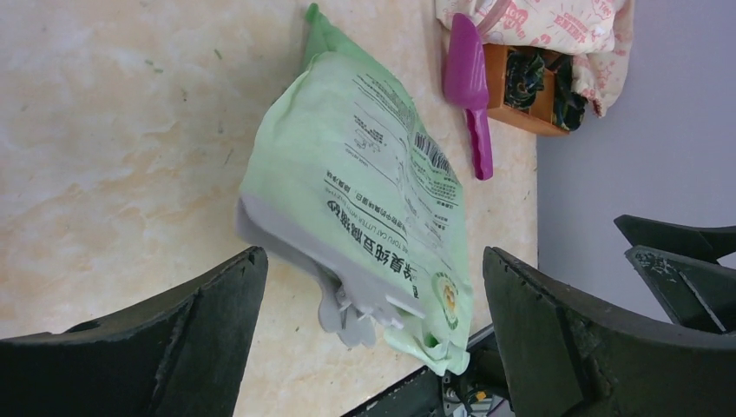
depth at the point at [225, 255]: 31.7 cm.
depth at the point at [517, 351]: 11.2 cm.
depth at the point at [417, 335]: 24.4 cm.
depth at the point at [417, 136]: 36.7 cm.
